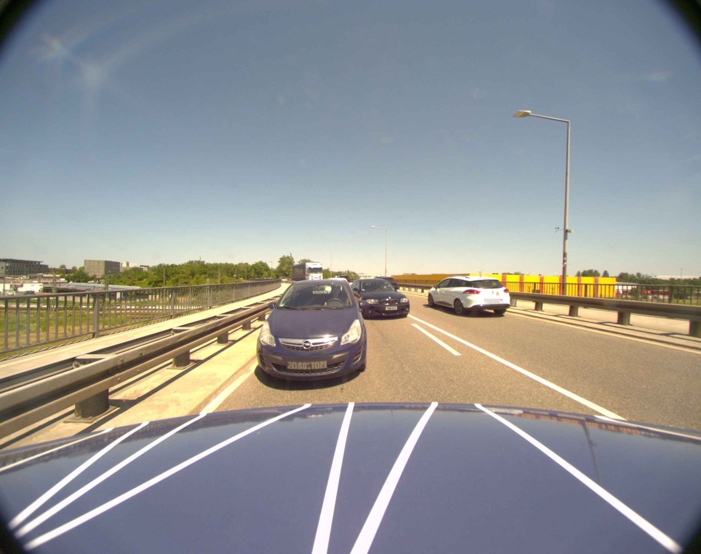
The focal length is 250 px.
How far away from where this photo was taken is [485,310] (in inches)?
306

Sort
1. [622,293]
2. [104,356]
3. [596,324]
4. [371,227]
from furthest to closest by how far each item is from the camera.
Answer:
[371,227] → [622,293] → [596,324] → [104,356]

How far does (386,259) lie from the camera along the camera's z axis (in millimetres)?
36821

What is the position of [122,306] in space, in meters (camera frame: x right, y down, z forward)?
(-5.43, 0.63, 5.84)

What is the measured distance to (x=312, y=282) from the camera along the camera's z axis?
41.5 m

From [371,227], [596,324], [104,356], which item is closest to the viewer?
[104,356]

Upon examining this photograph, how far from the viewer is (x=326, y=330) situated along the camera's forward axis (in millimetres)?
3616

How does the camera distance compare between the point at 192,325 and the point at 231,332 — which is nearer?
the point at 231,332

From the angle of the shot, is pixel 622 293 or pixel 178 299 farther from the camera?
pixel 622 293

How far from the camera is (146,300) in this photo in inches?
259

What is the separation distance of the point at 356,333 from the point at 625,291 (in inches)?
425

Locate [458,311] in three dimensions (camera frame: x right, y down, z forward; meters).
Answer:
(3.89, 1.16, 8.98)

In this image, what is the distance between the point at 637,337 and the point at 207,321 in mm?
11717

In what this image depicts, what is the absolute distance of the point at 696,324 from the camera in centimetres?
493

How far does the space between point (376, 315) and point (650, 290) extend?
8.89 m

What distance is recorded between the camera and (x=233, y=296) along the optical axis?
39.9ft

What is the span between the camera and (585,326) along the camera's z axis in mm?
7130

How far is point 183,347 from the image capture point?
3.39 meters

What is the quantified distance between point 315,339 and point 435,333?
15.0 ft

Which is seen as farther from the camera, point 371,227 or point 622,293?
point 371,227

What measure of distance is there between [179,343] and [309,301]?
2.54 meters

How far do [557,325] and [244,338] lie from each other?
29.6 feet

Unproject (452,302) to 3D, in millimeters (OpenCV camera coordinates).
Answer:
(3842, 885, 9430)
